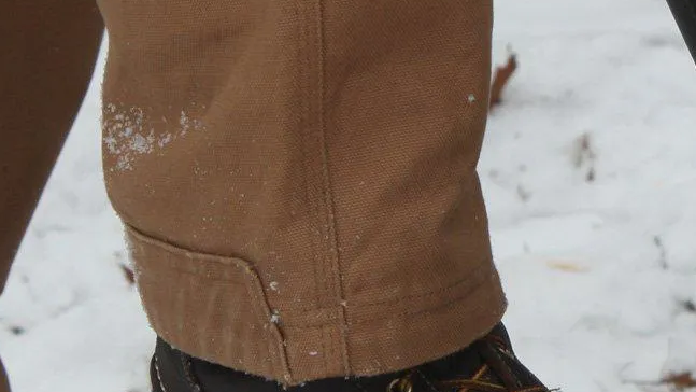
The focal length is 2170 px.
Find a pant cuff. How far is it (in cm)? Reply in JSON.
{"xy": [308, 344], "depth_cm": 100.9}
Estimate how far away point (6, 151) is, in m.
1.237
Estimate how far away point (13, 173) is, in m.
1.248
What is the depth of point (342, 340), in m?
1.003
